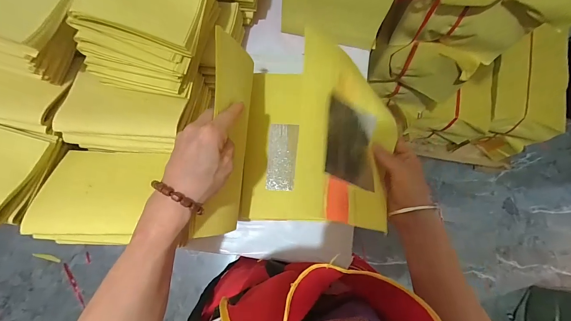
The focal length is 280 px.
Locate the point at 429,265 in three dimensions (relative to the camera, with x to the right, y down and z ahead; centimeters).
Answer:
(16.9, 12.3, 33.2)

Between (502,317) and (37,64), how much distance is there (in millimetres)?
1747

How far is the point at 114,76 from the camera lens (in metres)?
0.363

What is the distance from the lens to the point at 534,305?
1.175 m

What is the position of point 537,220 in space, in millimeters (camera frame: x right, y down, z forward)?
(1176, 282, 1323)

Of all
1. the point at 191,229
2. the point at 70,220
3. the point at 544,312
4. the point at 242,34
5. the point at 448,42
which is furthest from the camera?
the point at 544,312

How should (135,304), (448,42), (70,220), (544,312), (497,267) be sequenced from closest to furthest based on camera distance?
(135,304) < (70,220) < (448,42) < (544,312) < (497,267)

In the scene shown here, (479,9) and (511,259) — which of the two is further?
(511,259)

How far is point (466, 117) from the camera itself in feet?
3.373

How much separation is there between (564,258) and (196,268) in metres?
1.689

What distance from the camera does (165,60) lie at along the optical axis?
1.084 ft

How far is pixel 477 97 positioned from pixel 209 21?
0.969 meters

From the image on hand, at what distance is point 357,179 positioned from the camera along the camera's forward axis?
325mm

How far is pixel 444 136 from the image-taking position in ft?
3.797

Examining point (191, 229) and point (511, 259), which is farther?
point (511, 259)

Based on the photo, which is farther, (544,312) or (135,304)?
(544,312)

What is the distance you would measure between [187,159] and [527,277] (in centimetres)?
160.9

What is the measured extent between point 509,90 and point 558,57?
0.171 m

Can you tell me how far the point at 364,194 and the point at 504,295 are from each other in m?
1.401

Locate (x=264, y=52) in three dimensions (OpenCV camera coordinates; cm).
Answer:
(-3.7, -18.9, 49.5)

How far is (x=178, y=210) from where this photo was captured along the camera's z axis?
257 mm

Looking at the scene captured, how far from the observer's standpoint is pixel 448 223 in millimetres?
1353

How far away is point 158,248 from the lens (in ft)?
0.838
